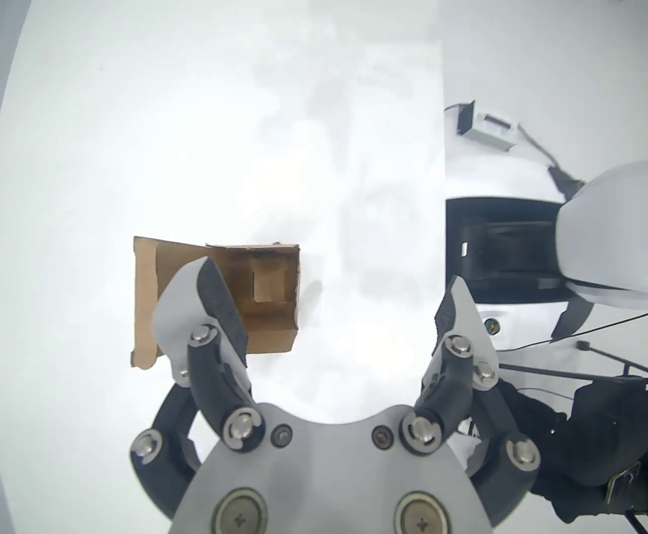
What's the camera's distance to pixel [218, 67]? About 302 millimetres
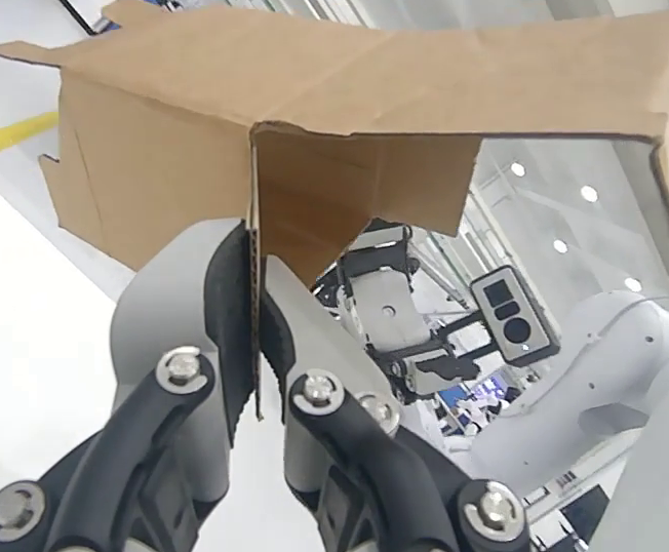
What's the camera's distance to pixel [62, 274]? About 605 millimetres
